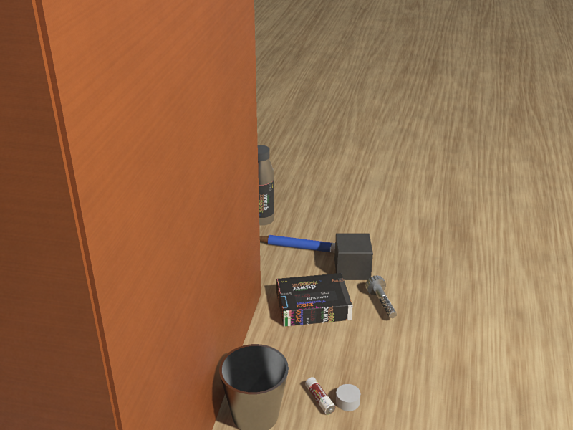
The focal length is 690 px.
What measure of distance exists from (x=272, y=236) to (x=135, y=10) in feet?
2.19

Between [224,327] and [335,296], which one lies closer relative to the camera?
[224,327]

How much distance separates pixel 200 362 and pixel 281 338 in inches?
8.94

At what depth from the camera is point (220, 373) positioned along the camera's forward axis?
0.76m

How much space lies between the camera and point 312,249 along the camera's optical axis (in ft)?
3.56

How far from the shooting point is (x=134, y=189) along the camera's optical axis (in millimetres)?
486

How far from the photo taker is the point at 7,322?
471 mm

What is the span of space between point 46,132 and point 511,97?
54.98 inches

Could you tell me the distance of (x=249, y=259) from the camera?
0.89 metres

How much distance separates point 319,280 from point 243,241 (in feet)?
0.57

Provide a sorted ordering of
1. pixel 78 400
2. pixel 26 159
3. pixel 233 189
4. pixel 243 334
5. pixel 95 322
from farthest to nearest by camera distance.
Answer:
pixel 243 334, pixel 233 189, pixel 78 400, pixel 95 322, pixel 26 159

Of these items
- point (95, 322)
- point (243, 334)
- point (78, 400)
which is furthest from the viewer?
point (243, 334)

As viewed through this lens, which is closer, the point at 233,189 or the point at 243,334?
the point at 233,189

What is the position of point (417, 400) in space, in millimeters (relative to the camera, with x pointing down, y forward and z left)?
(223, 831, -157)

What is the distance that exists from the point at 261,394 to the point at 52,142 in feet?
1.44

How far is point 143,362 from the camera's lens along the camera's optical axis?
1.782 feet

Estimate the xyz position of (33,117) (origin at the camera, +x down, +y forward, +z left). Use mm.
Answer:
(-53, 377, 138)

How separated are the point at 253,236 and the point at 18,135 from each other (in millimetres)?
532

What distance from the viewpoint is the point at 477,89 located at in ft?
5.36

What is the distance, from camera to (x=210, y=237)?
699 mm

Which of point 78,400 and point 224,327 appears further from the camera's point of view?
point 224,327

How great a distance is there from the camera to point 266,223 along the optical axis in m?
1.15

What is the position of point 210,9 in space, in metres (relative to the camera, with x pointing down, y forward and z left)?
(-0.183, 0.614, 0.068)
